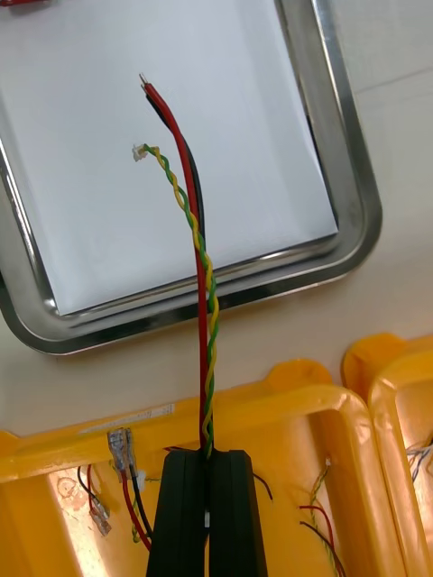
camera to the spot at (383, 82) distance pls
(Unit: millimetres) Just the number. -> 236
Tell me the distance from the camera to the spot at (89, 547). (Unit: millimetres) Just the number. -> 292
Which object, the spot at (145, 390) or the spot at (365, 489), has more distance to the camera? -> spot at (145, 390)
Find the distance between the spot at (66, 148) and the camera. (Unit: millimetres) Just the number. -> 251
